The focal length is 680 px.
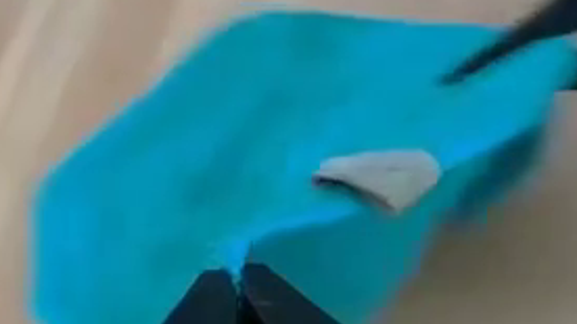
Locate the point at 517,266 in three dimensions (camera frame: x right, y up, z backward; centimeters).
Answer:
(9.5, -4.5, -30.8)

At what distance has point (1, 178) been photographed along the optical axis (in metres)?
0.340

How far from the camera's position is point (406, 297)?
304 millimetres

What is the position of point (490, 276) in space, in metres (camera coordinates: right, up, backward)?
(0.083, -0.049, -0.307)

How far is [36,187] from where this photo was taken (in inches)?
13.21

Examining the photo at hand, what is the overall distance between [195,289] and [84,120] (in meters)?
0.278

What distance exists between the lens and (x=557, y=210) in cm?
31.9

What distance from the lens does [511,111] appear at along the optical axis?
21.4 cm

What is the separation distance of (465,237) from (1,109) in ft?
0.814

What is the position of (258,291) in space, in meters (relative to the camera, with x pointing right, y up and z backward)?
(-0.005, -0.018, -0.095)

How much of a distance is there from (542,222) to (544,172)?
2.4cm

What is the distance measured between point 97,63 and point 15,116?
0.054m

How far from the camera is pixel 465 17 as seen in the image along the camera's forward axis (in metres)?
0.366

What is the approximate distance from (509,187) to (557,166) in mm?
23

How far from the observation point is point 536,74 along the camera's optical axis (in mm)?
215

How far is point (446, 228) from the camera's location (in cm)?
31.7

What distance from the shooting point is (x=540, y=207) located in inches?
12.58
